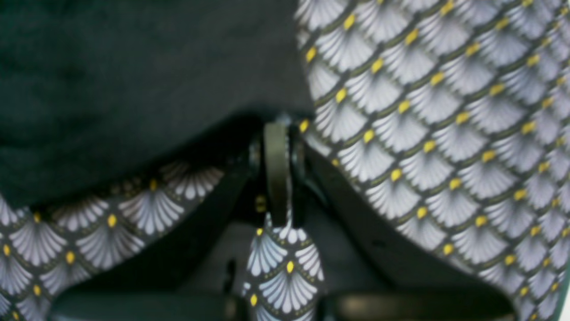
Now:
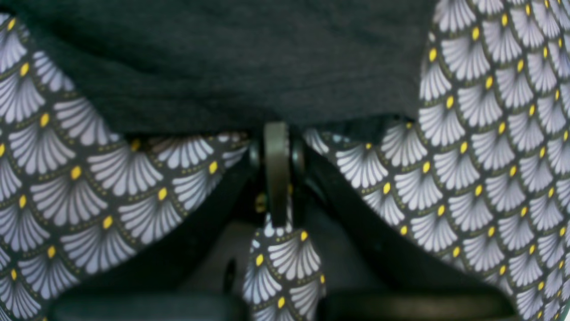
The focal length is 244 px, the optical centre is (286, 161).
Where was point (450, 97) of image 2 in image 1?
[340, 90]
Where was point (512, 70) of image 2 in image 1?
[401, 46]
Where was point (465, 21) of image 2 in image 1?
[333, 13]
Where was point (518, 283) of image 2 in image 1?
[477, 259]
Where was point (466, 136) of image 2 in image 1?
[369, 124]
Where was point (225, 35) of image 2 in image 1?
[89, 96]
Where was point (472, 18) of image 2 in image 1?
[340, 8]
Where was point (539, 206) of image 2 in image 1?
[476, 174]
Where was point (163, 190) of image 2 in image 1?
[72, 251]
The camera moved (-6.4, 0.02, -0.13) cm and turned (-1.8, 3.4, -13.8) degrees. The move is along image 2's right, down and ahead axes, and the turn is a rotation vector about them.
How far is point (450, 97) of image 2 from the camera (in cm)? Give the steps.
Match in image 1: (340, 90)
Lens distortion: small
Corrected for the turn = (340, 90) rotated by (1.8, -3.4, 13.8) degrees = (342, 96)
Shift in x = 342 − 450 = -108 px
Pixels from centre = 342 − 286 = 56 px
Depth = (focal length × move right − pixels from centre × move ahead) ÷ shift = (244 × (-6.4) − 56 × (-0.13)) ÷ (-108) = (-1561.6 − (-7.28)) ÷ (-108) = -1554.32 ÷ (-108) = 14.4 cm
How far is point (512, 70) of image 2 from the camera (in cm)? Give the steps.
Match in image 1: (401, 46)
Lens distortion: small
Corrected for the turn = (401, 46) rotated by (1.8, -3.4, 13.8) degrees = (410, 69)
Shift in x = 410 − 512 = -102 px
Pixels from centre = 410 − 286 = 124 px
Depth = (focal length × move right − pixels from centre × move ahead) ÷ shift = (244 × (-6.4) − 124 × (-0.13)) ÷ (-102) = (-1561.6 − (-16.12)) ÷ (-102) = -1545.48 ÷ (-102) = 15.2 cm
